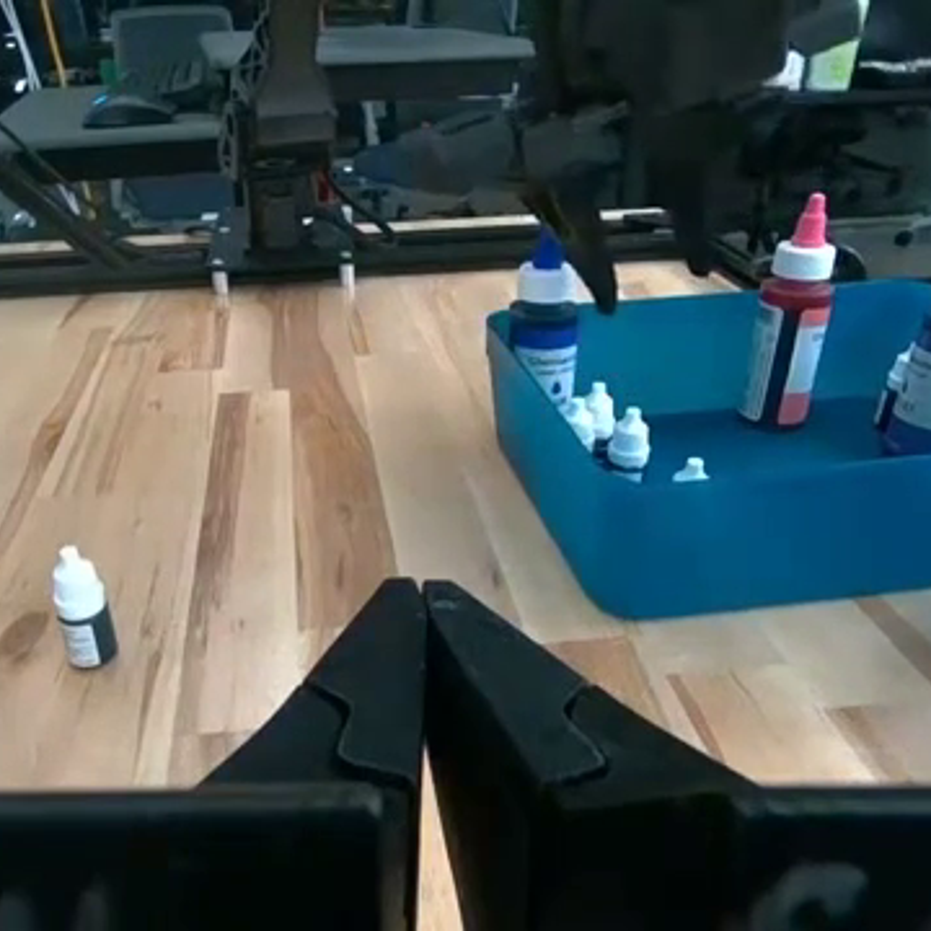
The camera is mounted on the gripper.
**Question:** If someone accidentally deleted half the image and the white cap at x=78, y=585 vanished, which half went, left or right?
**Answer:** left

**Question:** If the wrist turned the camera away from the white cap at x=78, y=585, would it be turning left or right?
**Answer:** right

